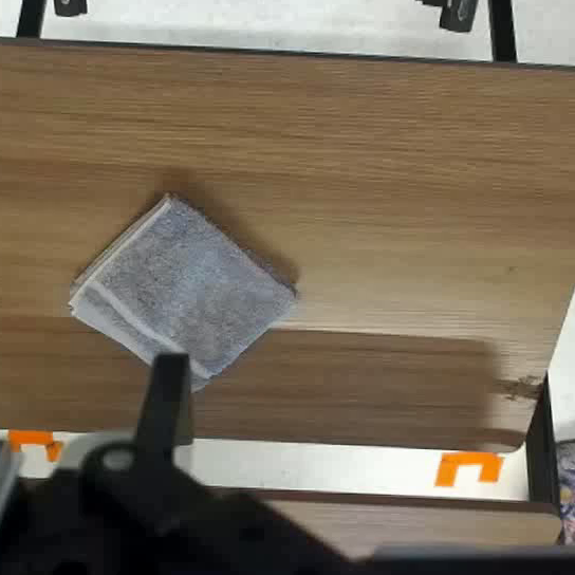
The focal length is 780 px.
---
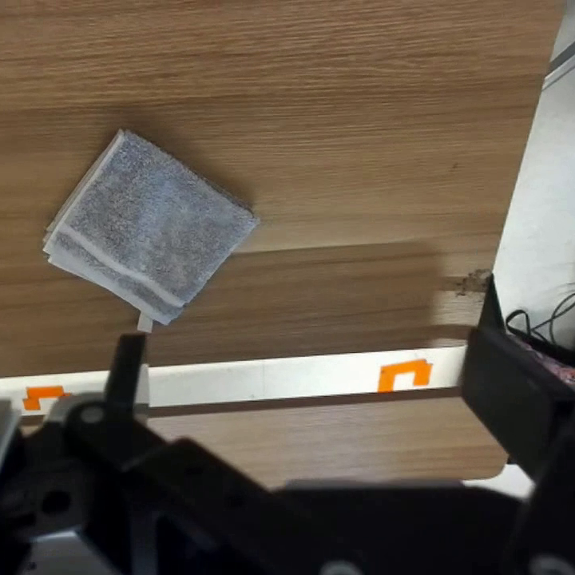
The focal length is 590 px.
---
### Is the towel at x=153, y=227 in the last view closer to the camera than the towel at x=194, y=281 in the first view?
Yes

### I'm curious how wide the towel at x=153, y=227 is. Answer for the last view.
6 inches

